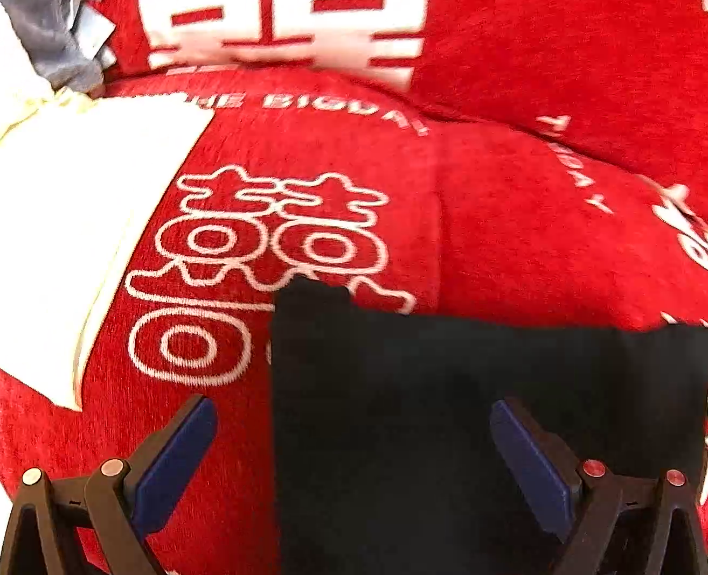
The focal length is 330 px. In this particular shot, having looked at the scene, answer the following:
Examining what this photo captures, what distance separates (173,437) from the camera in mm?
78

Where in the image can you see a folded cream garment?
[54,236]

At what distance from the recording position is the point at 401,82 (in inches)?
13.55

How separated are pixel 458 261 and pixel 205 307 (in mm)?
190

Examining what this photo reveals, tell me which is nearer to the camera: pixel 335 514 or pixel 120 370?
pixel 335 514

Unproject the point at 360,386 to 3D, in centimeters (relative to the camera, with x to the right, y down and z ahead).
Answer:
(0.3, 4.3, 14.0)

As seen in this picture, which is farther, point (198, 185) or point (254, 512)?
point (198, 185)

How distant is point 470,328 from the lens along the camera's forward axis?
156mm

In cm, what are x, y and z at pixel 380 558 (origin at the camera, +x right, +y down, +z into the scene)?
(1.2, 11.5, 10.7)

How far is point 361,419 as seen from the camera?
0.135 m

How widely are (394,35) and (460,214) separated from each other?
219mm

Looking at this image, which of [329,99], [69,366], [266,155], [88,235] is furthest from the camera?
[329,99]

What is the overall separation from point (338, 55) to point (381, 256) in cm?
26.4

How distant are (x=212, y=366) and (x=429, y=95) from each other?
375mm

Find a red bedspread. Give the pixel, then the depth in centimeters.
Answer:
(539,236), 26.4 centimeters

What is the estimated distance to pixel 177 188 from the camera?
227 mm

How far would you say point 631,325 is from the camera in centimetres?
22.0

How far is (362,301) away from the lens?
8.63 inches

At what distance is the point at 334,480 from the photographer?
0.124 metres
